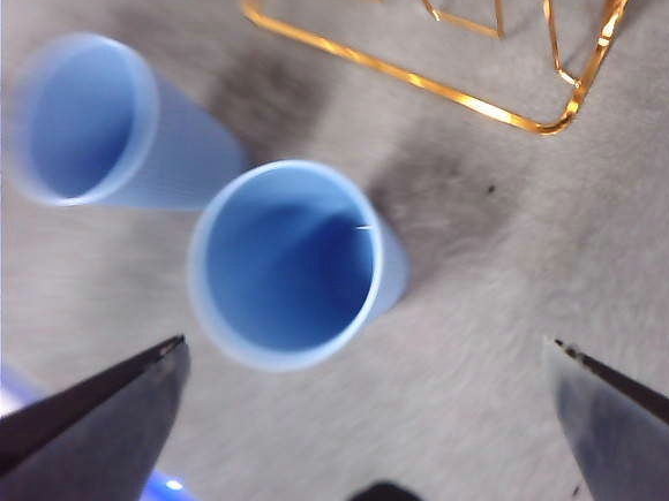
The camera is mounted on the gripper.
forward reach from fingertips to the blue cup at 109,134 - 20.8 centimeters
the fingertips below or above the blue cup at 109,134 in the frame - below
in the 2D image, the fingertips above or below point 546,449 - above
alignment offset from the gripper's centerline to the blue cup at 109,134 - left 15.9 centimeters, up 2.5 centimeters
